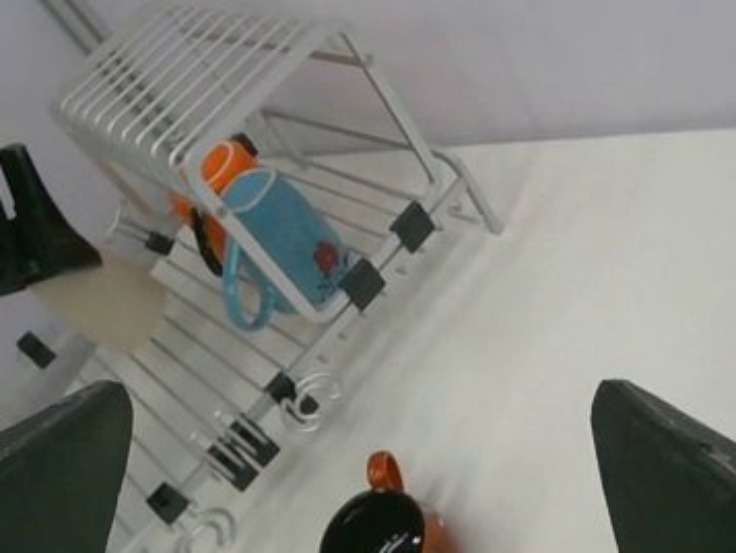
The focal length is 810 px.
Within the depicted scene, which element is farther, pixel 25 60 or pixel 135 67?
pixel 25 60

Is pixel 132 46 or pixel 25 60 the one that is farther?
pixel 25 60

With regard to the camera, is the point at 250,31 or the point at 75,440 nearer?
the point at 75,440

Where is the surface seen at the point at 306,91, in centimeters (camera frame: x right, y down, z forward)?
(-6.4, -19.0, 83.6)

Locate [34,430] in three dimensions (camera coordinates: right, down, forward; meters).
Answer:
(-0.047, 0.022, 0.113)

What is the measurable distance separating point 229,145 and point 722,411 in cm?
46.9

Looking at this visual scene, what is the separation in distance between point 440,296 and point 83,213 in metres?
0.47

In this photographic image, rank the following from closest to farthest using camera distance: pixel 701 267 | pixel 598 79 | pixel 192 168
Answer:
pixel 192 168, pixel 701 267, pixel 598 79

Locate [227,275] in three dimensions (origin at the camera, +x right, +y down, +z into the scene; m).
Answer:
(-0.107, -0.001, 0.623)

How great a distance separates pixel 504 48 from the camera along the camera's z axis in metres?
0.68

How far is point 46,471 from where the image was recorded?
0.364 feet

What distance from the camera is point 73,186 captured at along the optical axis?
0.92 m

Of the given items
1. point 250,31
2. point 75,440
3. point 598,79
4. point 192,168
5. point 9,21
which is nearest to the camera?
point 75,440

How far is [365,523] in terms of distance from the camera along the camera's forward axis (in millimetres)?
501

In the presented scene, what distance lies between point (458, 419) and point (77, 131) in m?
0.41

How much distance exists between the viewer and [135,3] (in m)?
0.85

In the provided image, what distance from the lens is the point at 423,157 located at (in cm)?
60.5

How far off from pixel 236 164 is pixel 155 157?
0.19m

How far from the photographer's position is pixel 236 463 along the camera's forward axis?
56.9cm

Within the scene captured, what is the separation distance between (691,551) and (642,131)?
630 mm

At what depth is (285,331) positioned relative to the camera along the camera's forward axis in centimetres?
69.9

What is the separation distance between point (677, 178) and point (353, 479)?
1.107 ft

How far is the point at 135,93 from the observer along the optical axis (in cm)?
64.3
